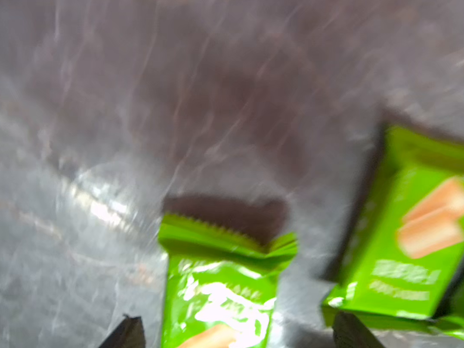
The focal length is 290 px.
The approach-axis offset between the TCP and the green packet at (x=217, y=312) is 1.5 centimeters.
